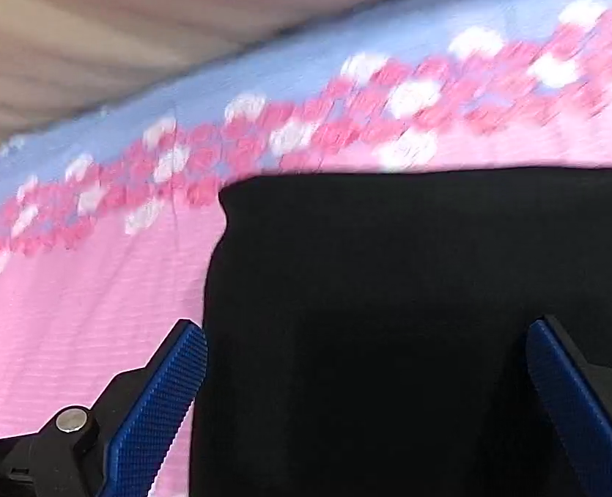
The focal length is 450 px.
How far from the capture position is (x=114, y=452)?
0.241 feet

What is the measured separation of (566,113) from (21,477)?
0.30 metres

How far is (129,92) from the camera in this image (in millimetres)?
452

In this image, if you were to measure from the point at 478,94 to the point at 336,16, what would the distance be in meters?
0.18

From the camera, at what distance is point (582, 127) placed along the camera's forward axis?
0.731 feet

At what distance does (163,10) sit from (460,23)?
26.0cm

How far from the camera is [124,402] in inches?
3.49

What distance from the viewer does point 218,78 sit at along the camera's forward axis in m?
0.41

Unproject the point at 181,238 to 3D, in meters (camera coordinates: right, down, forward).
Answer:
(-0.081, -0.005, 0.289)

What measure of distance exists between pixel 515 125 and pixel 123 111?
0.39 meters

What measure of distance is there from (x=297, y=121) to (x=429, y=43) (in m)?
0.12

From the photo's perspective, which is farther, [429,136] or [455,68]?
[455,68]

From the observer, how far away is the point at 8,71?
0.41 meters

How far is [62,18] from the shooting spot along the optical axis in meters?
0.35

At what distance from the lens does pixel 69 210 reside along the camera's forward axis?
1.214 feet

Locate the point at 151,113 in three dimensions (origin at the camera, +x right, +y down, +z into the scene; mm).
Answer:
(-158, -130, 422)

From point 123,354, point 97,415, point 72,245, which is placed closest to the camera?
point 97,415

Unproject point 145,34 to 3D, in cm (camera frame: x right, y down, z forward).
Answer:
(-16.0, -19.8, 38.1)

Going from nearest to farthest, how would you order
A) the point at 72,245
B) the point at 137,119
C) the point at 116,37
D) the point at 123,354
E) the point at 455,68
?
the point at 123,354 < the point at 455,68 < the point at 72,245 < the point at 116,37 < the point at 137,119

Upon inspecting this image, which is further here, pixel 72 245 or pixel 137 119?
pixel 137 119

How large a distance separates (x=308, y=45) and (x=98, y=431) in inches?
14.86

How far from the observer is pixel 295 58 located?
1.241 feet
